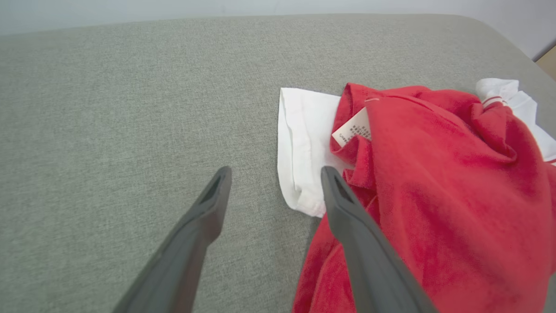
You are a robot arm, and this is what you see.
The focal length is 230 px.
- Range to point <222, 159>?
- 15.7cm.
- Point <35, 111> further away than point <150, 228>? (Y/N)
- Y.
- Can you tell if point <357, 46> is more than 59cm away from the camera? (Y/N)
- N.
- does point <200, 41> exceed 36cm in distance from the camera
(Y/N)
- N.
- What's the range from the camera to point <228, 76>?
- 20.0cm.
- In three-dimensional space, how far apart are point <150, 228> and point <270, 84>?
- 14.4cm.
